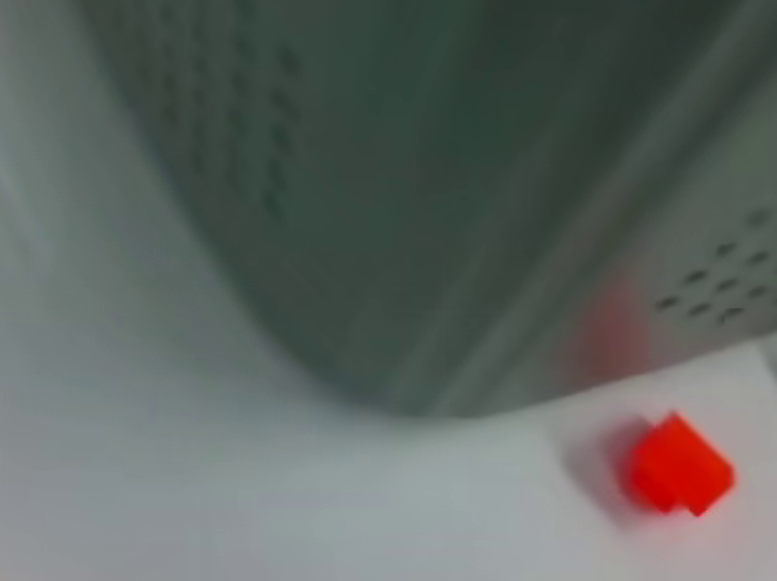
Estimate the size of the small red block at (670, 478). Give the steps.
Real size ~ 1.6 cm
Edge pixels: (643, 506), (707, 442)
Size in pixels = sqrt((707 - 643)**2 + (506 - 442)**2) = 91 px
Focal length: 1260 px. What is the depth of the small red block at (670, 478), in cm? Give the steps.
Distance = focal length * real size / size in pixels = 1260 * 1.6 / 91 = 22.2 cm
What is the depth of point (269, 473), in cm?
23.5
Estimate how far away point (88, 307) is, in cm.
24.6
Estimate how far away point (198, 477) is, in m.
0.234
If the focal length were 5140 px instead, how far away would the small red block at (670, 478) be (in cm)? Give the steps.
Distance = focal length * real size / size in pixels = 5140 * 1.6 / 91 = 90.4 cm
